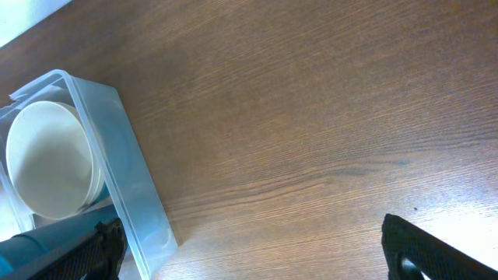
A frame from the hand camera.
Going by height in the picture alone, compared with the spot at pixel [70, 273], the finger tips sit higher.
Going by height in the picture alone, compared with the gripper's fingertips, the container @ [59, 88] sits higher.
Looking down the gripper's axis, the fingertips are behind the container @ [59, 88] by 271 mm.
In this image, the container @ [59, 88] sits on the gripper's left.
